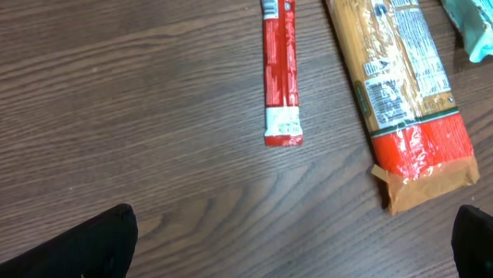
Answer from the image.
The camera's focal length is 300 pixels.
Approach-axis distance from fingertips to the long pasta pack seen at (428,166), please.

136 millimeters

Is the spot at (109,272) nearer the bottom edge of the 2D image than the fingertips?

yes

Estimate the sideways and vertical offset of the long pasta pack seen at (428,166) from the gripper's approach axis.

right: 116 millimeters, down: 77 millimeters

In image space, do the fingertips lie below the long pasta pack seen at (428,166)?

yes

